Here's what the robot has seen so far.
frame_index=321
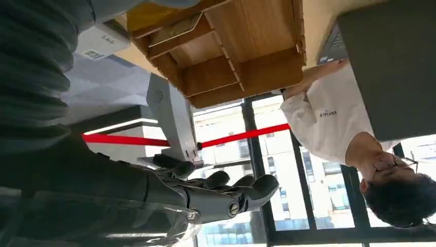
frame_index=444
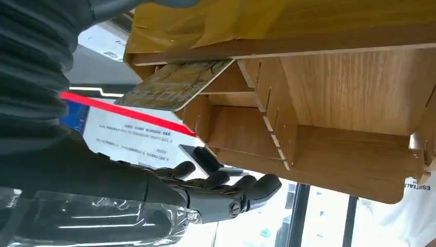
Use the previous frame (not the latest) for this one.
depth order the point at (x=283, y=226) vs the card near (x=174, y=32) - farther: The point at (x=283, y=226)
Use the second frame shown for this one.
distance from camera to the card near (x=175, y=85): 4.7in
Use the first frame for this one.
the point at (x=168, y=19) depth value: 10.1in
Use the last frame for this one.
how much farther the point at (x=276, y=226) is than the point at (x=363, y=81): 123.1in
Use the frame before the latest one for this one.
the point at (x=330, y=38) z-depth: 19.3in
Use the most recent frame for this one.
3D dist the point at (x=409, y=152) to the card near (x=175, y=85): 7.8in
